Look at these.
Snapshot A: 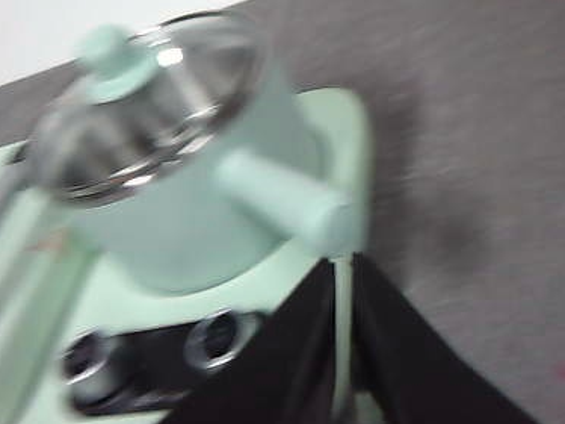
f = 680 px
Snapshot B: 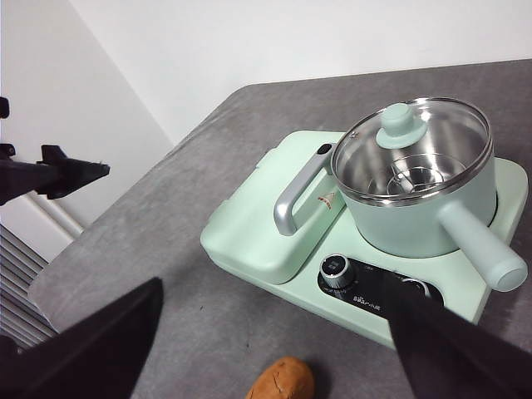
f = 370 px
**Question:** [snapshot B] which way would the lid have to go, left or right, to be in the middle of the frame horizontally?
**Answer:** left

